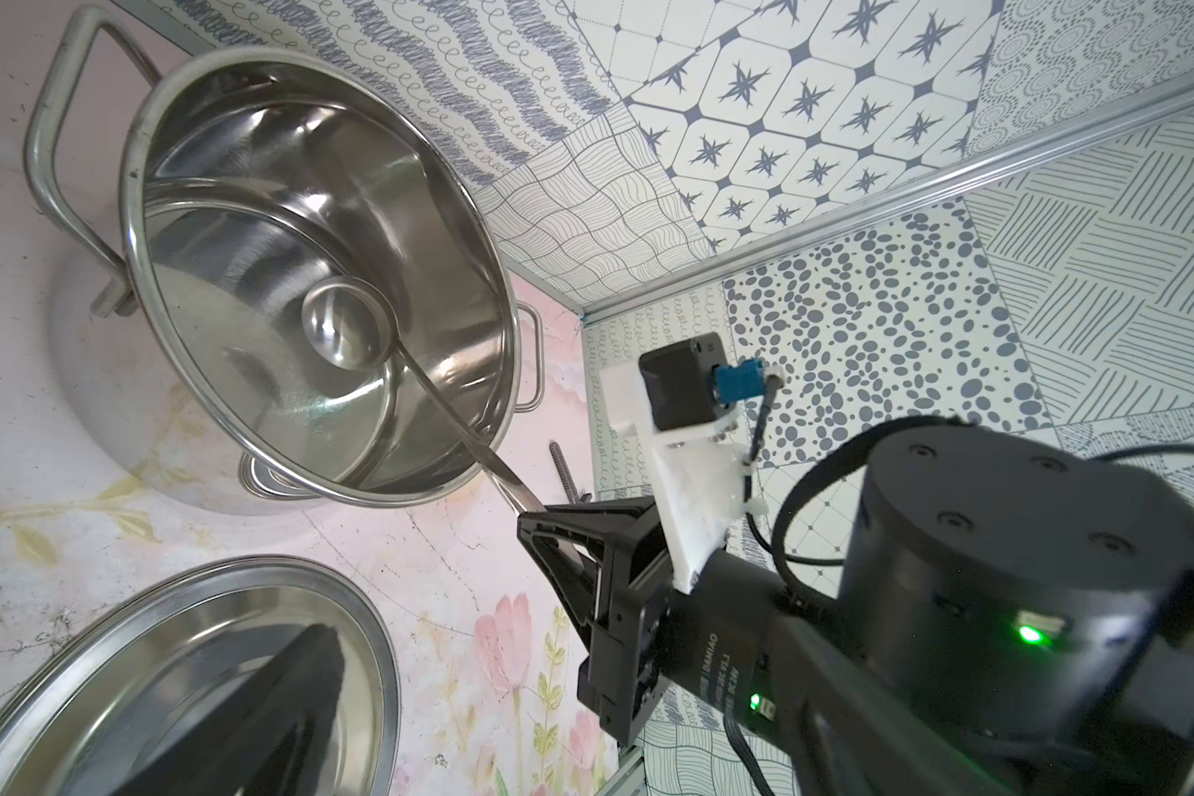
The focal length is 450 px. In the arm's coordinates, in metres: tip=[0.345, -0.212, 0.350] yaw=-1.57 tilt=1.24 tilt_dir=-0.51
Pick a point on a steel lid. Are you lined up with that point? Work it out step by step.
Steel lid: at (145, 672)
Spot straight below the gripper: (95, 655)
Gap right in the image ≈ 0.025 m
Gap up in the image ≈ -0.008 m
Image right, in the arm's axes = (cos(yaw), sin(yaw)) = (cos(-1.57), sin(-1.57)) = (0.001, -1.000)
Image up, in the arm's axes = (-sin(yaw), cos(yaw)) = (1.000, 0.001)
Move = gap right × image right + gap up × image up = 0.025 × (0.001, -1.000) + (-0.008) × (1.000, 0.001) = (-0.008, -0.025) m
New position = tip + move = (0.345, -0.212) + (-0.008, -0.025) = (0.337, -0.237) m
Length of the move = √((-0.008)² + (-0.025)²) = 0.026 m
Lined up (within 0.02 m)? 0.026 ≥ 0.02, so no
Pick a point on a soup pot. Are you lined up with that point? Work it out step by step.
Soup pot: at (283, 186)
Spot straight below the gripper: (95, 655)
Gap right in the image ≈ -0.013 m (measured parallel to the ground, though from here the point appears right of the landing spot)
Gap up in the image ≈ 0.320 m
Image right, in the arm's axes = (cos(yaw), sin(yaw)) = (cos(-1.57), sin(-1.57)) = (0.001, -1.000)
Image up, in the arm's axes = (-sin(yaw), cos(yaw)) = (1.000, 0.001)
Move = gap right × image right + gap up × image up = -0.013 × (0.001, -1.000) + 0.320 × (1.000, 0.001) = (0.320, 0.013) m
New position = tip + move = (0.345, -0.212) + (0.320, 0.013) = (0.665, -0.199) m
Length of the move = √(0.320² + 0.013²) = 0.320 m
Lined up (within 0.02 m)? 0.320 ≥ 0.02, so no
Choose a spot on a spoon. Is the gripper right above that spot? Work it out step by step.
Spoon: at (350, 322)
Spot straight below the gripper: (95, 655)
Gap right in the image ≈ 0.050 m
Gap up in the image ≈ 0.211 m
Image right, in the arm's axes = (cos(yaw), sin(yaw)) = (cos(-1.57), sin(-1.57)) = (0.001, -1.000)
Image up, in the arm's axes = (-sin(yaw), cos(yaw)) = (1.000, 0.001)
Move = gap right × image right + gap up × image up = 0.050 × (0.001, -1.000) + 0.211 × (1.000, 0.001) = (0.211, -0.050) m
New position = tip + move = (0.345, -0.212) + (0.211, -0.050) = (0.556, -0.262) m
Length of the move = √(0.211² + (-0.050)²) = 0.217 m
Lined up (within 0.02 m)? 0.217 ≥ 0.02, so no
